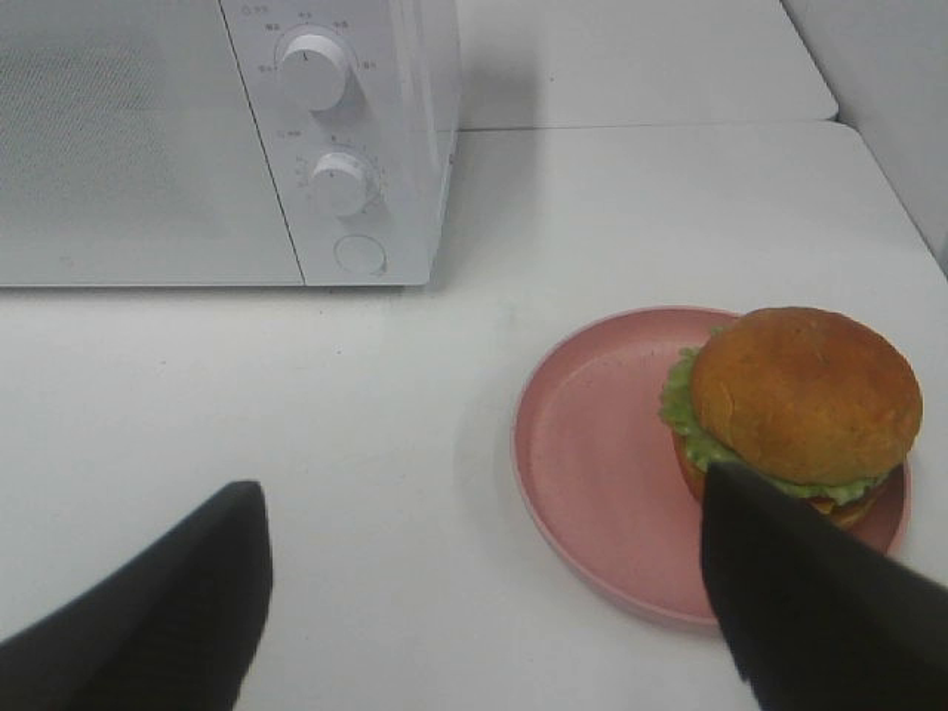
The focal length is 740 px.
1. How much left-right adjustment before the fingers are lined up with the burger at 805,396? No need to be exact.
right by 15 centimetres
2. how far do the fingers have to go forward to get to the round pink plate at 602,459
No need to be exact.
approximately 28 centimetres
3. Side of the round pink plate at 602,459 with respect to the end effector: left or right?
right
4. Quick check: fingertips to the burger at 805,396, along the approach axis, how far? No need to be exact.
approximately 20 centimetres
